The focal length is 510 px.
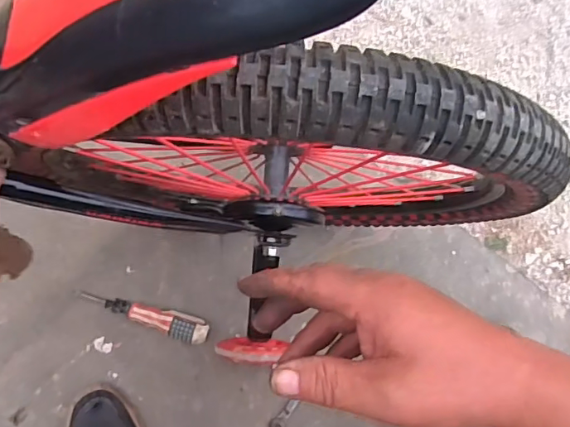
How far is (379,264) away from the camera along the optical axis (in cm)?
75.4

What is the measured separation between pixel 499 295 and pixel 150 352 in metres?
0.521

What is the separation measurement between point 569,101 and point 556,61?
0.078m

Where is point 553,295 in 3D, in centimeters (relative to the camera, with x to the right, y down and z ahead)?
(41.1, 12.6, 78.1)

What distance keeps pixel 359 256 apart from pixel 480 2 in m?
0.483

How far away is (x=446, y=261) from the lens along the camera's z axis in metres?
0.782

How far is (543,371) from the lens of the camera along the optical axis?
0.778 feet

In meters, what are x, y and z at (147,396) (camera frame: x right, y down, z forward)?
(-0.190, 0.253, 0.705)

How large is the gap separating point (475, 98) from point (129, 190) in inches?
17.00

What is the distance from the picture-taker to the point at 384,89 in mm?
258

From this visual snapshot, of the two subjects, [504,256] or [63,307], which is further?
[504,256]

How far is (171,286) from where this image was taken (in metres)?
0.727

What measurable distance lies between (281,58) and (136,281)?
54.1 cm

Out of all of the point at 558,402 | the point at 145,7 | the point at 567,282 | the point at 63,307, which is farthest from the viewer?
the point at 567,282

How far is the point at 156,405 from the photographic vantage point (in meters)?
0.706

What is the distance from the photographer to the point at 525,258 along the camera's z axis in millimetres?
795

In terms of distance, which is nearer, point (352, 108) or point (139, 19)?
point (139, 19)

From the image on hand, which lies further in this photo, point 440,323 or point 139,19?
point 440,323

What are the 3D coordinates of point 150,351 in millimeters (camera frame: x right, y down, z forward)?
(-189, 193, 716)

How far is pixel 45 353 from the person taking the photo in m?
0.706

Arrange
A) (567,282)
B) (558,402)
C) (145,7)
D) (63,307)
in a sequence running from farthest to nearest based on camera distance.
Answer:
(567,282) → (63,307) → (558,402) → (145,7)

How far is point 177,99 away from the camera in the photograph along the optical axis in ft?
0.848

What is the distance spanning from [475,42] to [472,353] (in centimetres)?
73.5
